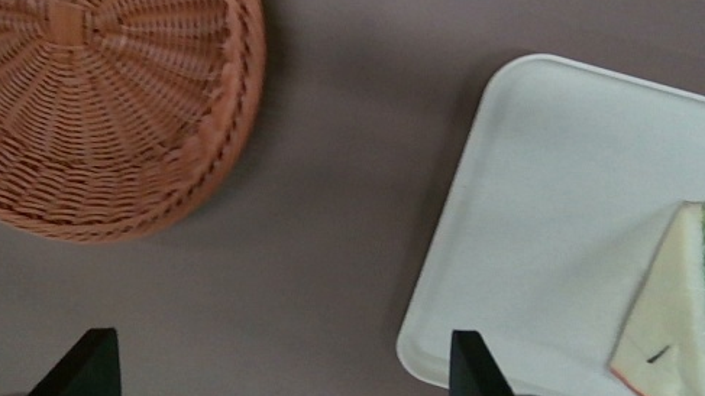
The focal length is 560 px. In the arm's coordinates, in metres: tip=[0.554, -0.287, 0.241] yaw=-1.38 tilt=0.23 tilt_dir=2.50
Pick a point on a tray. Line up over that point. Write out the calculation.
Tray: pixel (543, 221)
Spot straight below the gripper: (369, 124)
Error right in the image ~ 0.122 m
Error up in the image ~ -0.066 m
Image right, in the arm's axes = (cos(yaw), sin(yaw)) = (cos(-1.38), sin(-1.38)) = (0.190, -0.982)
Image up, in the arm's axes = (-sin(yaw), cos(yaw)) = (0.982, 0.190)
Move = error right * image right + error up * image up = 0.122 * (0.190, -0.982) + (-0.066) * (0.982, 0.190) = (-0.042, -0.132) m
Goal = tip + move = (0.554, -0.287) + (-0.042, -0.132) = (0.512, -0.419) m
Length of the move = sqrt((-0.042)**2 + (-0.132)**2) = 0.139 m
Lined up to begin with (within 0.02 m)? 0.139 >= 0.02, so no
